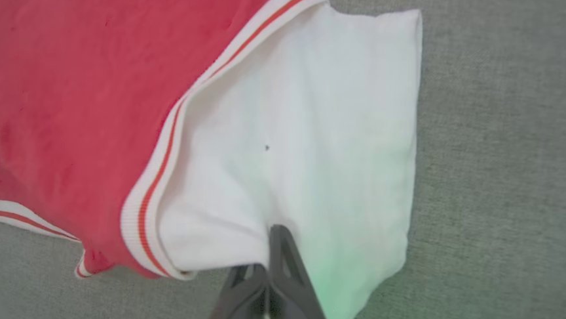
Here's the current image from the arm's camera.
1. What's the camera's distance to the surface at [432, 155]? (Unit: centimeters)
Approximately 14.9 centimeters.
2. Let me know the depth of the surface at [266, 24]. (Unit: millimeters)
Approximately 158 millimeters.
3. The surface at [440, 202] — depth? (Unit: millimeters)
Approximately 145 millimeters.
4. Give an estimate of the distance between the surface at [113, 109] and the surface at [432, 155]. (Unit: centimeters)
Approximately 17.7 centimeters.
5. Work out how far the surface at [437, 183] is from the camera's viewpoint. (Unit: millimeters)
Approximately 147 millimeters.
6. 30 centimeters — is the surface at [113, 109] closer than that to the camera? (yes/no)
Yes.
